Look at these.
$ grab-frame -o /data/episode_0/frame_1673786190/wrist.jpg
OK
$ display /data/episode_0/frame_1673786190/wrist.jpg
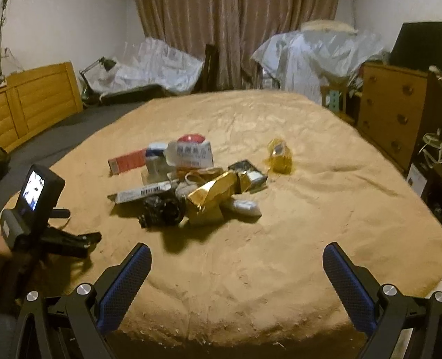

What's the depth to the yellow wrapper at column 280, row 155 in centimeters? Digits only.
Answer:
39.3
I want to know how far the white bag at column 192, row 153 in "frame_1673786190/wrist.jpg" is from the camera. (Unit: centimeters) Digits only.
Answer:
33.6
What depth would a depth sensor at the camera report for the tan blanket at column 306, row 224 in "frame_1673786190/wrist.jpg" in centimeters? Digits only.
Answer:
26.9
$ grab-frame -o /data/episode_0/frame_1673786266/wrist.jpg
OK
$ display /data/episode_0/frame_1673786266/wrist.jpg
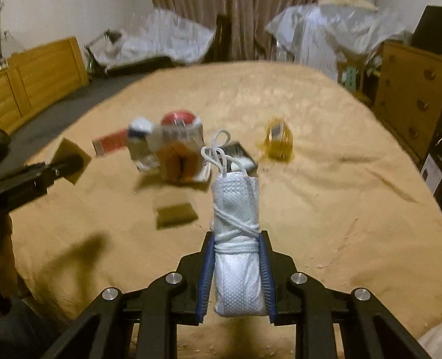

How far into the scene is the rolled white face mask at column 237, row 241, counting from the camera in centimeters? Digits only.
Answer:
10.8
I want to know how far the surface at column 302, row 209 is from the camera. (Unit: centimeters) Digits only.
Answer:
25.0
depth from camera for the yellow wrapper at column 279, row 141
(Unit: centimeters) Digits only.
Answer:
31.9
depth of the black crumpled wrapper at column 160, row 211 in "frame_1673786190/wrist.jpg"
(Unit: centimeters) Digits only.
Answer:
28.1
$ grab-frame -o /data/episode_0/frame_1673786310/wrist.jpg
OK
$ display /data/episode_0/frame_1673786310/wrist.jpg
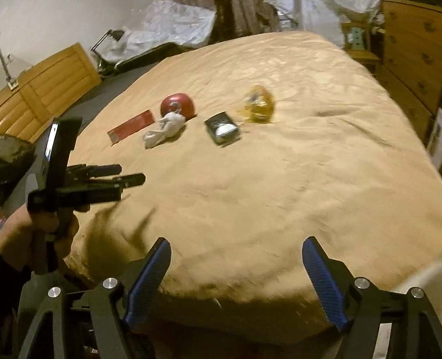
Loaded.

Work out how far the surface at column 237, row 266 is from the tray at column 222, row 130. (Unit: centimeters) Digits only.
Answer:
23.1
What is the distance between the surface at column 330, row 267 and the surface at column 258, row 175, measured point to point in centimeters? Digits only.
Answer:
21.2
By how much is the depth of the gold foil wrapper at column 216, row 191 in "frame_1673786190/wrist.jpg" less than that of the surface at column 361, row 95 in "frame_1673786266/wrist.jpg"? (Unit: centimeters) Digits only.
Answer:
113.7
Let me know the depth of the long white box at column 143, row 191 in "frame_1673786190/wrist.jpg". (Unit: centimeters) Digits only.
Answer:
31.5
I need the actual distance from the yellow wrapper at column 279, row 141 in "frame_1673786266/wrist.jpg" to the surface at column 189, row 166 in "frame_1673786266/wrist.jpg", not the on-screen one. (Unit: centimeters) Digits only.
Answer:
14.3
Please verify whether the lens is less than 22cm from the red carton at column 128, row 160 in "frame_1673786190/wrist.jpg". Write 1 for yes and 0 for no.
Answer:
0
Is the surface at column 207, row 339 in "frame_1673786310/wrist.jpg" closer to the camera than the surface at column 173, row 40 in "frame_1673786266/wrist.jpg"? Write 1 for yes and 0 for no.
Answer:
1
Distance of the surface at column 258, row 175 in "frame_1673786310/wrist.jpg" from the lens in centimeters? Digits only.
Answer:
28.9
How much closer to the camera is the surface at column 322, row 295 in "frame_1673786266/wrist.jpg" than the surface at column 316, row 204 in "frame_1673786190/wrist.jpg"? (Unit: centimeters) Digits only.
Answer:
24.2
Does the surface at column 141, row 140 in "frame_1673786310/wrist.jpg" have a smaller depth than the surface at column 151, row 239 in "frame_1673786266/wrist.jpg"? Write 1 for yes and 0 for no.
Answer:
0
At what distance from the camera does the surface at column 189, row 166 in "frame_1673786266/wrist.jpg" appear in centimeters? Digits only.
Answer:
30.4
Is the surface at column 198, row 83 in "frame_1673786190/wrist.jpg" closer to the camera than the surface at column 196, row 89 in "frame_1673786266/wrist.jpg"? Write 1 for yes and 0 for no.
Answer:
0
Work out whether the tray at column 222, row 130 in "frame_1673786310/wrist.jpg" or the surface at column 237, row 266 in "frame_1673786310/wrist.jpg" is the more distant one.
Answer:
tray at column 222, row 130 in "frame_1673786310/wrist.jpg"
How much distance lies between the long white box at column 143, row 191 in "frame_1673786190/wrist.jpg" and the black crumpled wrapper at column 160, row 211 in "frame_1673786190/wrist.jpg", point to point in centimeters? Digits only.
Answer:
5.7
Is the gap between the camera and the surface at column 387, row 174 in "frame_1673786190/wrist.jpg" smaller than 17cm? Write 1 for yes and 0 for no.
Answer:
0
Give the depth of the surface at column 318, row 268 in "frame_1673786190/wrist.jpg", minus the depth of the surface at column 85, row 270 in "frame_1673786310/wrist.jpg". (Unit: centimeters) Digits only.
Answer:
-8.8
